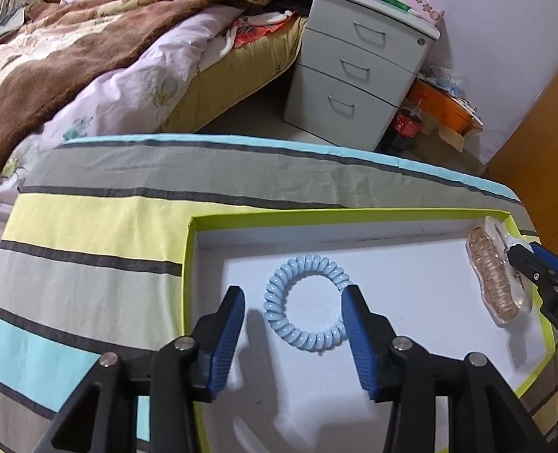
Estimate the real-world distance between pixel x=187, y=244 and pixel x=451, y=105. Answer in centimetres. Round it.
Estimated: 113 centimeters.
Judging from the image, how far is pixel x=423, y=204 from pixel x=354, y=102? Answer in centimetres. Round it.
Somewhere around 74 centimeters.
Which one is deeper in the image, pixel x=451, y=105 or pixel x=423, y=204?
Pixel x=451, y=105 lies farther out.
please estimate depth for pixel x=354, y=102
Answer in centimetres. Round it.
Its depth is about 82 centimeters.
Pick the nearer of pixel x=393, y=309 and pixel x=187, y=244.
Pixel x=187, y=244, I think.
Depth-wise, how much farther is pixel x=70, y=226 than pixel x=279, y=441? Answer in centimetres. Round it.
Something like 4 centimeters.
